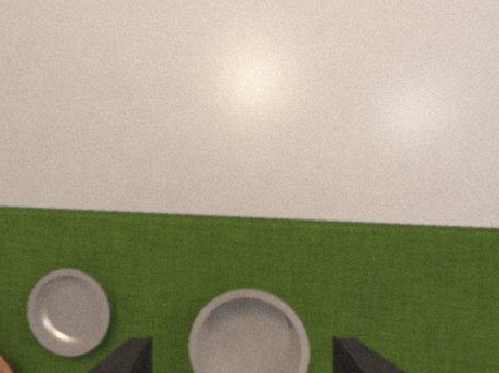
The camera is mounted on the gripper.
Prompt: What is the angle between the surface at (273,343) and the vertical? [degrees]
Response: 90

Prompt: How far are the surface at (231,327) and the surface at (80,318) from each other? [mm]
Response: 100

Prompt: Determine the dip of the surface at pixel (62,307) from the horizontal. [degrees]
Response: 0

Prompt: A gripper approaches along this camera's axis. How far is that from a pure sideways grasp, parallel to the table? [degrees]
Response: 87

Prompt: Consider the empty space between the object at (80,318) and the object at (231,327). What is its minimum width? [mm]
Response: 55

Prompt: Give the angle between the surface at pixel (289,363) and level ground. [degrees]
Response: 73

